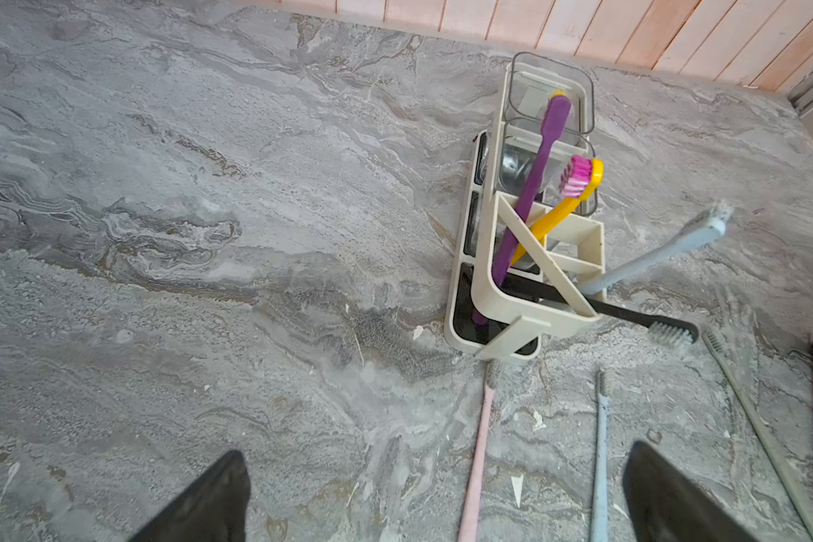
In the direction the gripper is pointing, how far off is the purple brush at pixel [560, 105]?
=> 0.171 m
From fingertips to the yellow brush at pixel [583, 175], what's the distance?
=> 0.137 m
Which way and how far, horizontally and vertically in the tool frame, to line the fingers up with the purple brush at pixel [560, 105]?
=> Right 0.071 m and up 0.051 m
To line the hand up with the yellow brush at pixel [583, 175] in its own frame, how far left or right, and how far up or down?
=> Right 0.069 m and up 0.031 m
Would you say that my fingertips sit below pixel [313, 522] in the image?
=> No
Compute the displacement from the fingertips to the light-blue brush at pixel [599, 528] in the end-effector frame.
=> Right 0.118 m, down 0.214 m and forward 0.102 m
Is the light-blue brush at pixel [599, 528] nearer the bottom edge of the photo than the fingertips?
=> Yes
